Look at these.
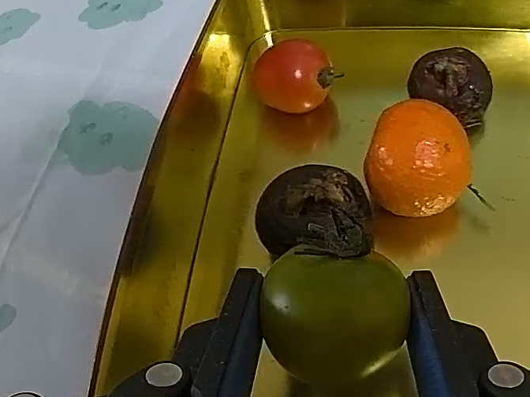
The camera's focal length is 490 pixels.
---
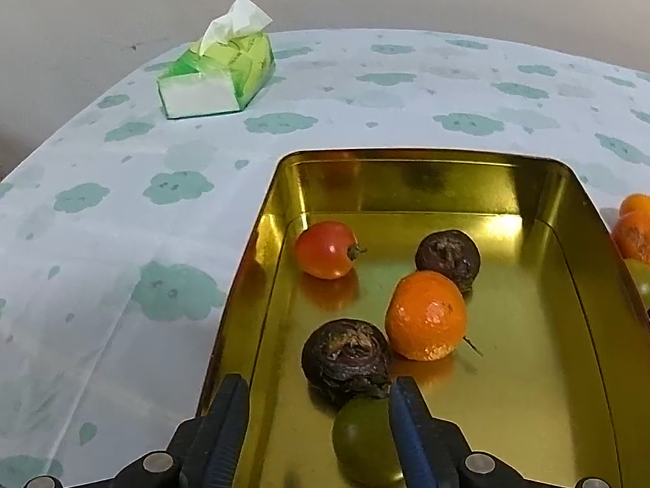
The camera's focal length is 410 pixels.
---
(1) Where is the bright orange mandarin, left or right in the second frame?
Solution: right
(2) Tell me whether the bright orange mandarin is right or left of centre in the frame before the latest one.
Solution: right
